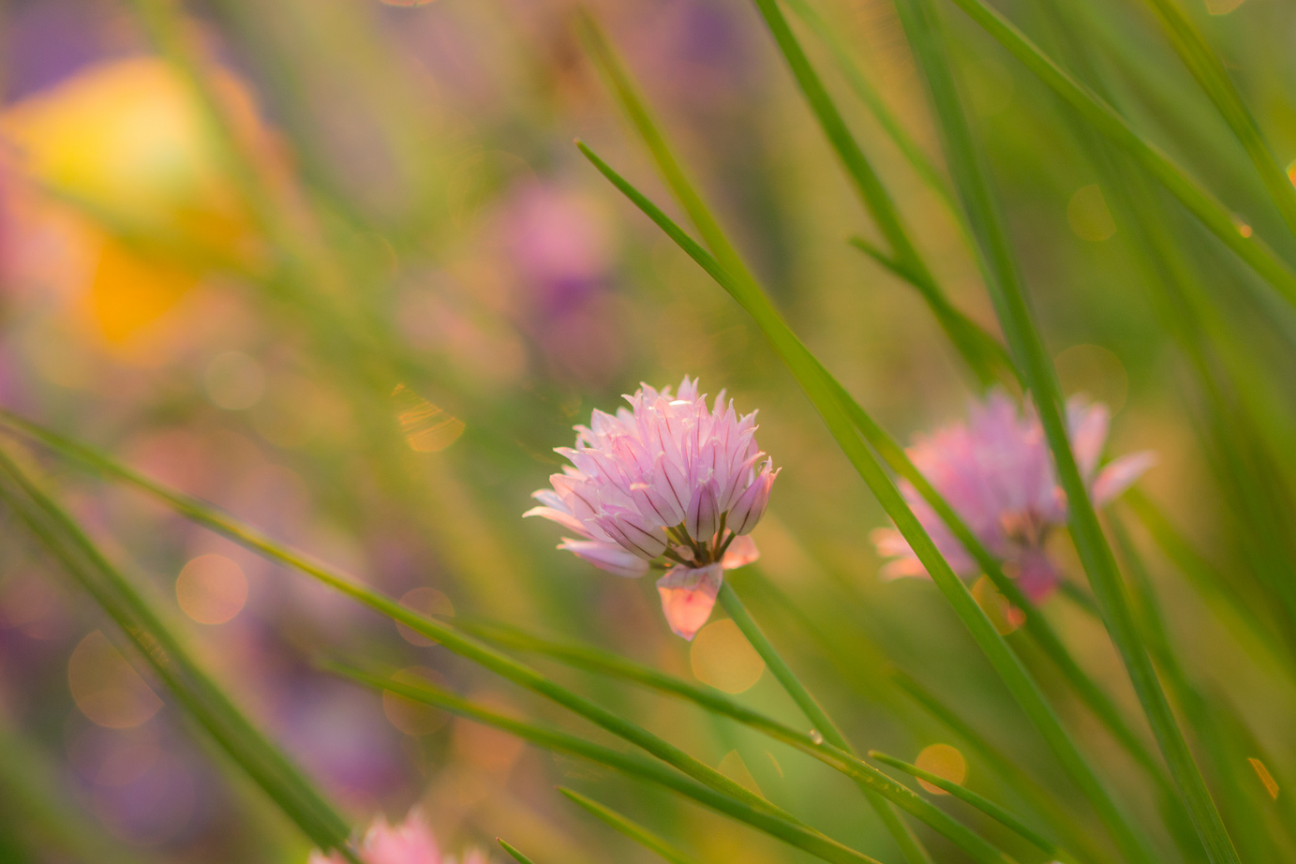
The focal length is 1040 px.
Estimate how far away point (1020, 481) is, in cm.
12.4
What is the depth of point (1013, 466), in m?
0.12
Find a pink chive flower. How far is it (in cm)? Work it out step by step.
Location: (1005, 487)
Opposite edges: (878, 548), (1151, 454)
Size in the image = sqrt((1151 - 878)^2 + (548 - 454)^2) = 289 px
Real size: about 3.5 cm
Depth = focal length * real size / size in the image = 1040 * 3.5 / 289 = 12.6 cm
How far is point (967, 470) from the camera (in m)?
0.13
